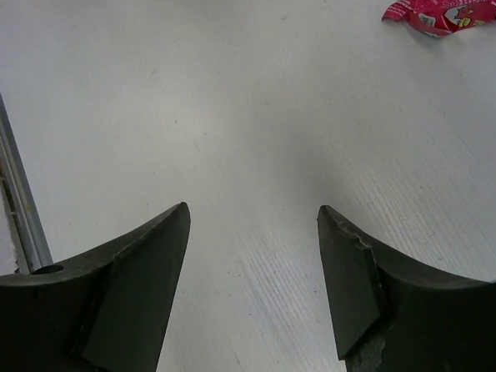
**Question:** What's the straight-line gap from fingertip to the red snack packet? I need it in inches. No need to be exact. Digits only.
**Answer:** 9

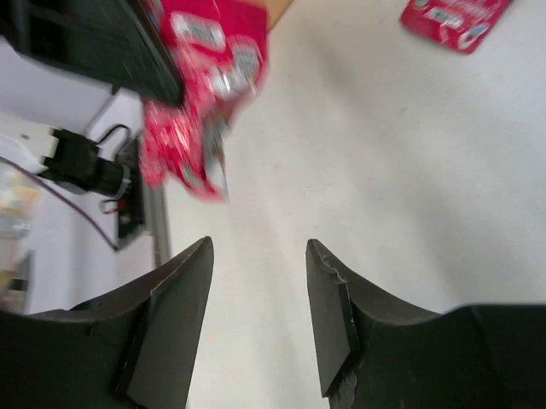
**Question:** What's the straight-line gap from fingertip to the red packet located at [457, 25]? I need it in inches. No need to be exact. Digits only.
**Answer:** 11

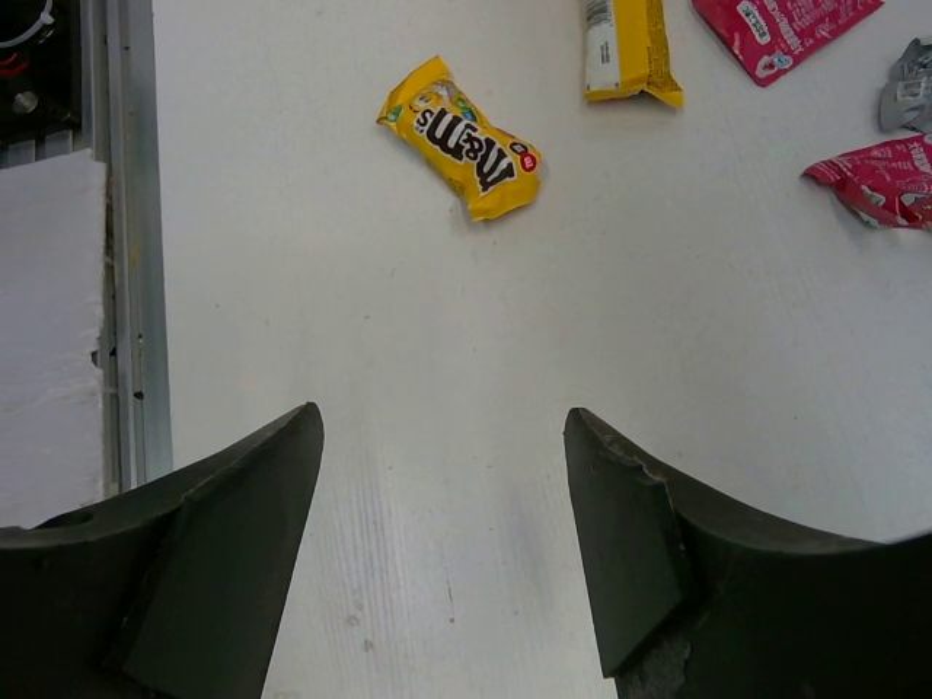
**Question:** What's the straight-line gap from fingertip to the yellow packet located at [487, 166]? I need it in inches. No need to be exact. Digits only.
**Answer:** 9

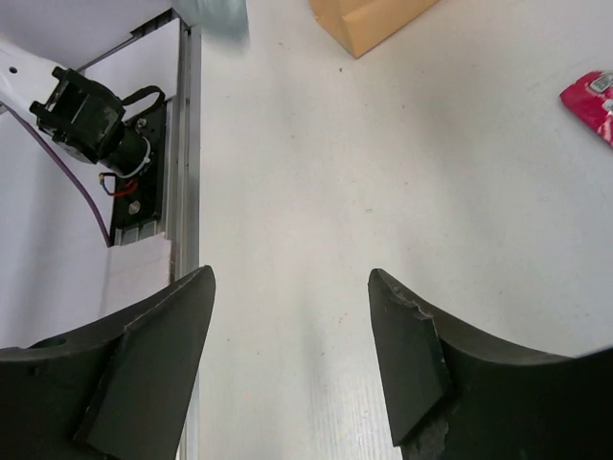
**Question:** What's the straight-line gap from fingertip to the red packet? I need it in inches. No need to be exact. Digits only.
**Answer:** 13

